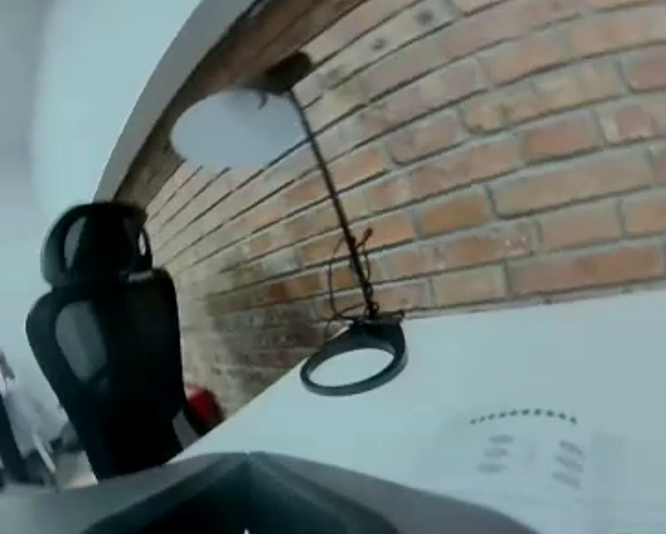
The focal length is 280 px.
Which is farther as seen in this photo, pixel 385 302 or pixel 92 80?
pixel 92 80

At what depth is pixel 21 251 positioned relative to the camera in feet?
4.420

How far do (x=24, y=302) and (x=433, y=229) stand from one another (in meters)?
2.696

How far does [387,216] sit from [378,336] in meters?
0.206

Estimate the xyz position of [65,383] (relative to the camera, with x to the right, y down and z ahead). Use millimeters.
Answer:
(-434, 186, 291)

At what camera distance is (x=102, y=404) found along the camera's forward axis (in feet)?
1.154

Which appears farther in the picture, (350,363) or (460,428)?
(350,363)

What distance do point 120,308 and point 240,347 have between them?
0.412 m

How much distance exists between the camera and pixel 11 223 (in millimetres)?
1300

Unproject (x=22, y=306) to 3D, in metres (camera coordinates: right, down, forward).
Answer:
(-2.400, 0.214, 1.298)

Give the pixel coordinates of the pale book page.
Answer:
(567, 463)

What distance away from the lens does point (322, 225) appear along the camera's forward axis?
1.844ft

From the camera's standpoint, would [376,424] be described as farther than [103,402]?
No

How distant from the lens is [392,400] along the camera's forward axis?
278 mm

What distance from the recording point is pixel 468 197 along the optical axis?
42.8 centimetres

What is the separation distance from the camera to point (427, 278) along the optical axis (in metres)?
0.484

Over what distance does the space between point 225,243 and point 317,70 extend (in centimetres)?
46.8

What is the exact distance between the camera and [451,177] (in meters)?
0.433
